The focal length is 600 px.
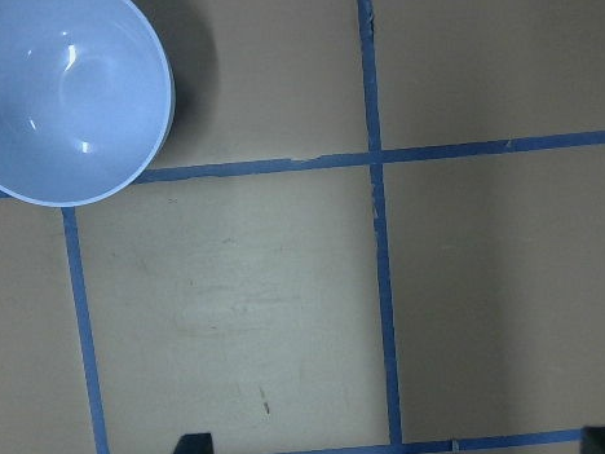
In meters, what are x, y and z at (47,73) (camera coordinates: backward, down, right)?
(-0.451, -0.112, -0.185)

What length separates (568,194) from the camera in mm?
450

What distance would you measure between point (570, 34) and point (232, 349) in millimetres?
357

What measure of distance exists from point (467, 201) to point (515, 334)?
115 mm

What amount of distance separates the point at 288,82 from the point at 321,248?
13.0 centimetres

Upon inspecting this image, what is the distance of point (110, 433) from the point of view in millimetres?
505

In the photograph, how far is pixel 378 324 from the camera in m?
0.476

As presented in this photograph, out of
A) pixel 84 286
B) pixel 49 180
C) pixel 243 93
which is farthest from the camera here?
pixel 84 286

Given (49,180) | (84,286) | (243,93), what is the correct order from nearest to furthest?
(49,180) < (243,93) < (84,286)

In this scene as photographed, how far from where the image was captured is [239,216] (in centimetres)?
47.1

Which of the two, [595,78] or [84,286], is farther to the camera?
[84,286]

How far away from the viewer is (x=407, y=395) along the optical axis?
0.483m

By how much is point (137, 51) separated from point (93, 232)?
14.4 centimetres

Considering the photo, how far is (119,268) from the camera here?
1.588ft

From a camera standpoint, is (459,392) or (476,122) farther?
(459,392)

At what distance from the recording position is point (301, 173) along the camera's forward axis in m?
0.463

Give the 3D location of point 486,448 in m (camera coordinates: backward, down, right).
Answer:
(-0.485, 0.183, 0.152)

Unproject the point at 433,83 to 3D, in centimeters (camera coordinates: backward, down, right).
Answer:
(-44.6, -10.8, 9.9)

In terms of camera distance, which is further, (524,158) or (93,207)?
(93,207)

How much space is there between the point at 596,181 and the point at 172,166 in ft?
1.072

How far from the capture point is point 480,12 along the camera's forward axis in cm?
43.6

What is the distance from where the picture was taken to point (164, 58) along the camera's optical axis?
38.6 cm

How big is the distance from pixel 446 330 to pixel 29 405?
0.345 m
